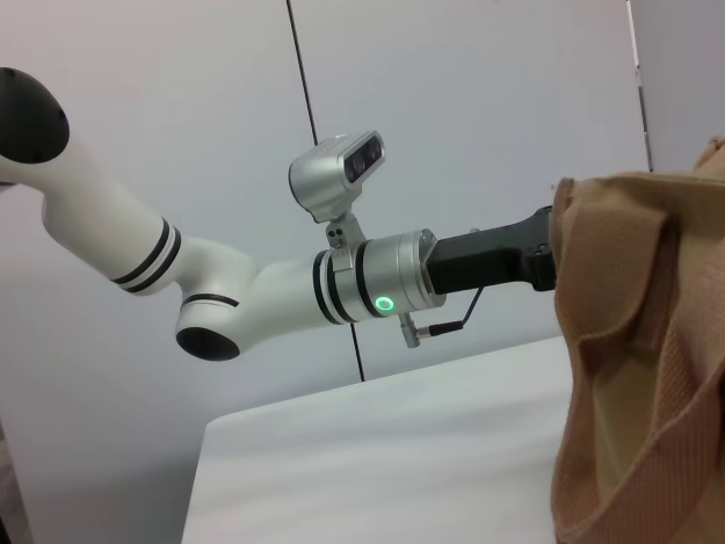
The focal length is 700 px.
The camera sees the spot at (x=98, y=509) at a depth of 84.5 centimetres.
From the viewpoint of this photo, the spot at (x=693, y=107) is 79.3 centimetres away.
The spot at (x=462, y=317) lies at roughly 87.9 centimetres from the camera.
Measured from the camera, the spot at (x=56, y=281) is 80.9 centimetres away.
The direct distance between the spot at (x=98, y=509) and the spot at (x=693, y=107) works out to 83.1 centimetres.
